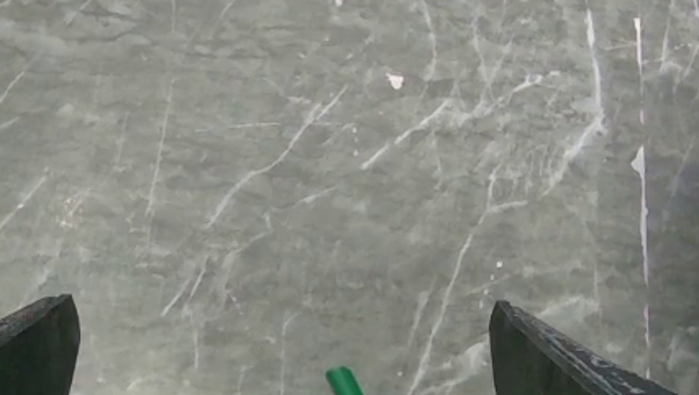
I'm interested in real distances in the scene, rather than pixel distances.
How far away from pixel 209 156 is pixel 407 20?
17.3cm

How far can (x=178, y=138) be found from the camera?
416 millimetres

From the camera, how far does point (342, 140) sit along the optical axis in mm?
444

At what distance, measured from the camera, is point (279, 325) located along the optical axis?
388 millimetres

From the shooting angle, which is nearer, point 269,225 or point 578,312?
point 269,225

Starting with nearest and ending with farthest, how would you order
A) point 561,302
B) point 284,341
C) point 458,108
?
point 284,341, point 561,302, point 458,108

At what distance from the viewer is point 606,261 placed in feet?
1.503

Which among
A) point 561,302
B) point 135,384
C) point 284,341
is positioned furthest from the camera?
point 561,302

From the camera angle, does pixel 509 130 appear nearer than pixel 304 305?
No

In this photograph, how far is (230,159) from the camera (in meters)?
0.419

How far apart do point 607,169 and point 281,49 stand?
0.760ft

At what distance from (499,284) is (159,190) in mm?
209

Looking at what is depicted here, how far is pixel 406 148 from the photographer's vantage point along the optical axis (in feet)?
1.486

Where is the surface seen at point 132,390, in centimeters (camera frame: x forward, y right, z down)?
(35.5, -11.2, 10.0)

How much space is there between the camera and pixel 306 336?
15.33 inches

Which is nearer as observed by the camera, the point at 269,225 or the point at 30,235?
the point at 30,235

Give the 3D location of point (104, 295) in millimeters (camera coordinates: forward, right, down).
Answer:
(370, -131, 53)

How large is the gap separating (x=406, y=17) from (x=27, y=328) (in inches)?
16.28

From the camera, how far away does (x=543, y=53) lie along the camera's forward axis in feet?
1.679

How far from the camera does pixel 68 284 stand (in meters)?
0.367

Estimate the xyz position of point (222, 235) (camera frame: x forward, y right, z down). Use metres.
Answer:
(0.400, -0.073, 0.022)

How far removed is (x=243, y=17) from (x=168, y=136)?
0.329 feet

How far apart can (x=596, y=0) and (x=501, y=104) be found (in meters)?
0.131
